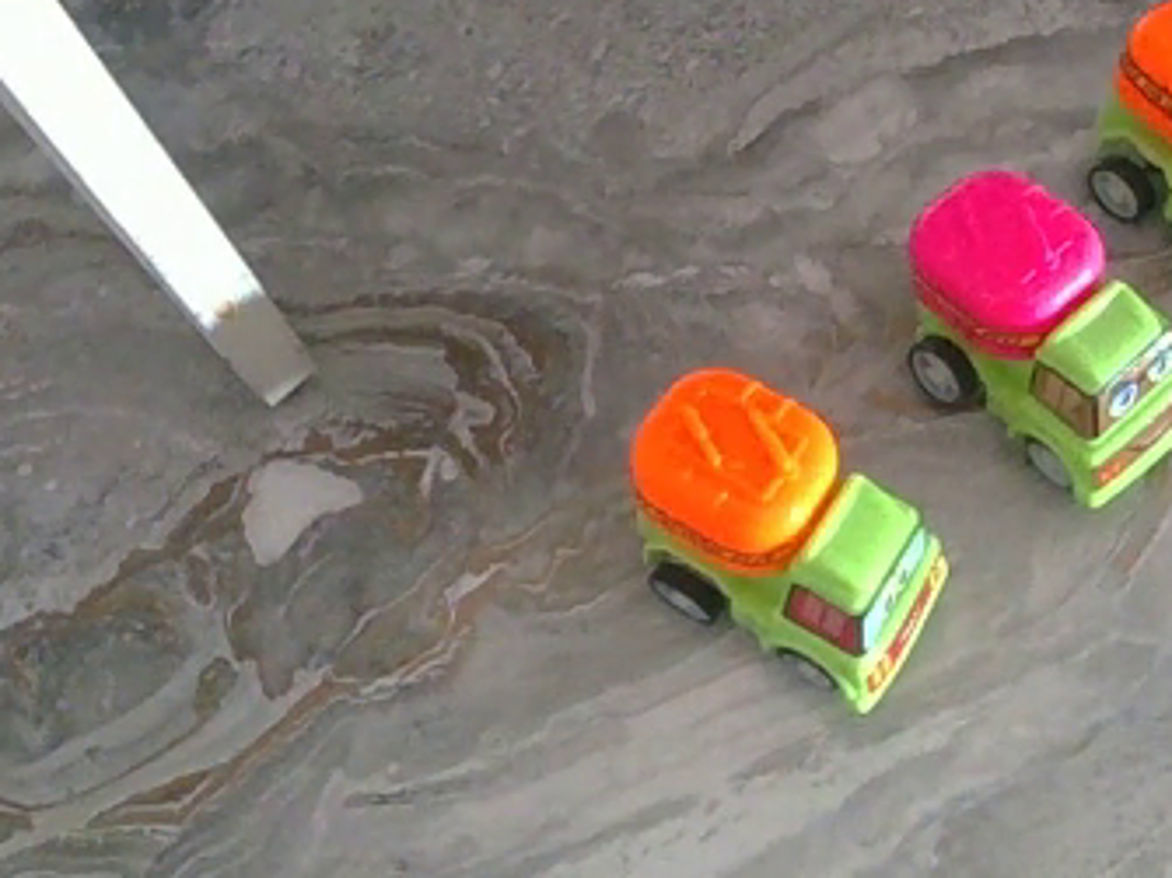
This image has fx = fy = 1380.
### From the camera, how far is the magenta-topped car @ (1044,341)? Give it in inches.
About 8.5 in.

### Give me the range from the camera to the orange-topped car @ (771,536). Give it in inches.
About 7.8 in.

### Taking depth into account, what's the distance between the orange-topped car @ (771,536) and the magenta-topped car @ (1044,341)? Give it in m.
About 0.055 m.

